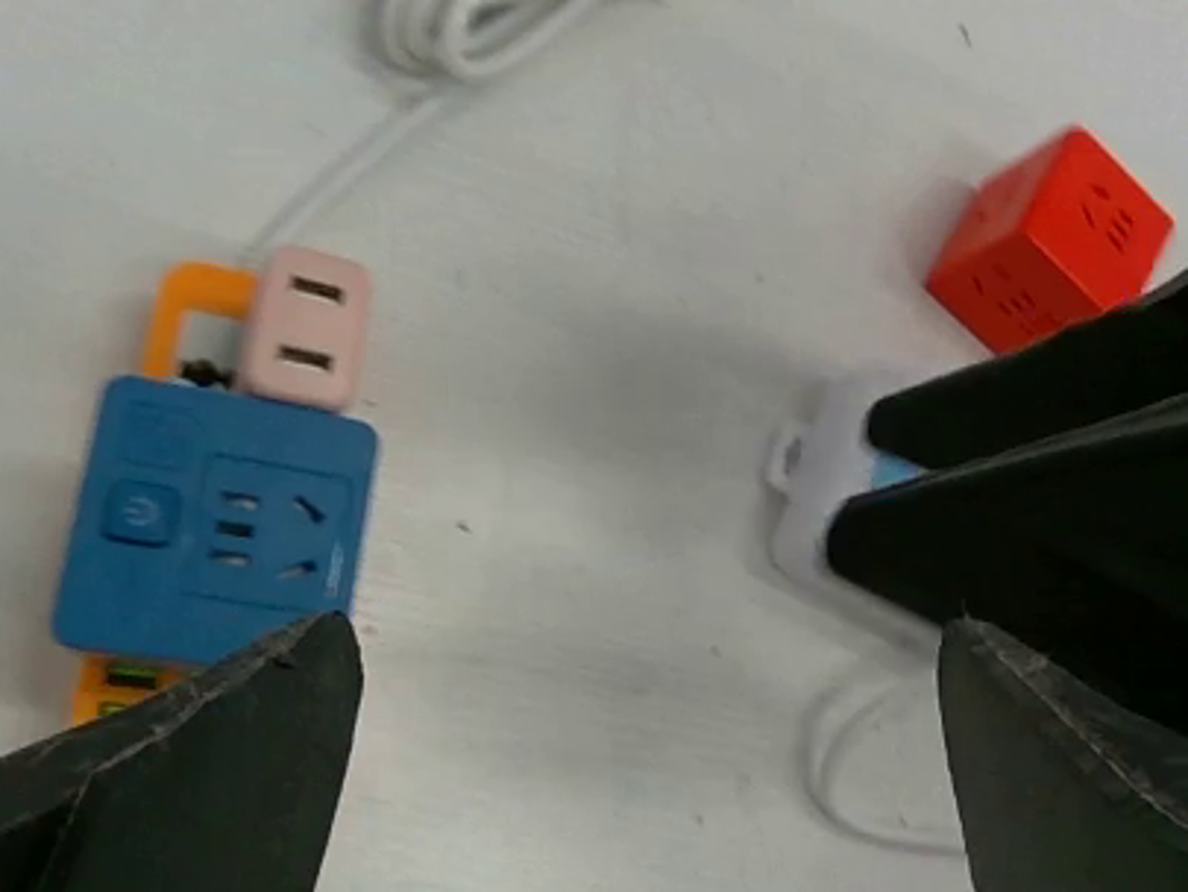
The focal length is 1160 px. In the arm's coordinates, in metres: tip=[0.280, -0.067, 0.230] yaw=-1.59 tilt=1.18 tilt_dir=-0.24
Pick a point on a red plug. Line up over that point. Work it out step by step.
Red plug: at (1054, 242)
Spot straight below the gripper: (330, 728)
Offset right in the image ≈ 0.225 m
Offset up in the image ≈ 0.175 m
Image right, in the arm's axes = (cos(yaw), sin(yaw)) = (cos(-1.59), sin(-1.59)) = (-0.019, -1.000)
Image up, in the arm's axes = (-sin(yaw), cos(yaw)) = (1.000, -0.019)
Move = offset right × image right + offset up × image up = 0.225 × (-0.019, -1.000) + 0.175 × (1.000, -0.019) = (0.171, -0.228) m
Target = tip + move = (0.280, -0.067) + (0.171, -0.228) = (0.451, -0.295) m
Length of the move = √(0.171² + (-0.228)²) = 0.285 m
Lined up already (within 0.02 m)? 0.285 ≥ 0.02, so no
